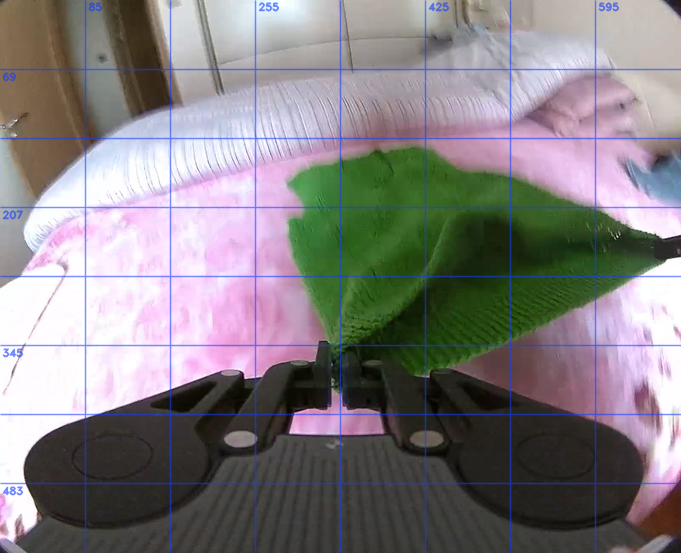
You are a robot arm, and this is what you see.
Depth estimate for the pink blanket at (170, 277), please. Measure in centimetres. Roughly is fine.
41
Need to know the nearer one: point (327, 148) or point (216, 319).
point (216, 319)
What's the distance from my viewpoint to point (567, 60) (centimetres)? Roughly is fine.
58
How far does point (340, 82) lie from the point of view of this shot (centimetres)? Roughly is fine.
69
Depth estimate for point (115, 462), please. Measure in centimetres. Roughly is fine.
4
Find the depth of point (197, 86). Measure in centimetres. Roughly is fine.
138
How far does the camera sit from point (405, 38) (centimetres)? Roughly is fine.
155
